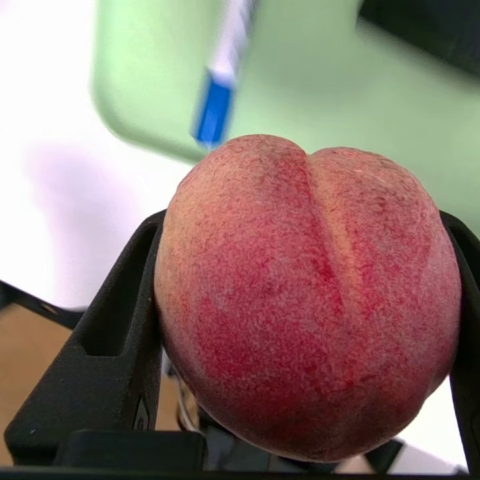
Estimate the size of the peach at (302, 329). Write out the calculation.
Real span ≈ 6.3 cm
Endpoints: (283, 456), (330, 148)
Span in pixels = √((330 - 283)² + (456 - 148)²) = 312 px
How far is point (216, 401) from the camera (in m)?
0.081
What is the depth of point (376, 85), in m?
0.222
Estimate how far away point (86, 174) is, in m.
0.310
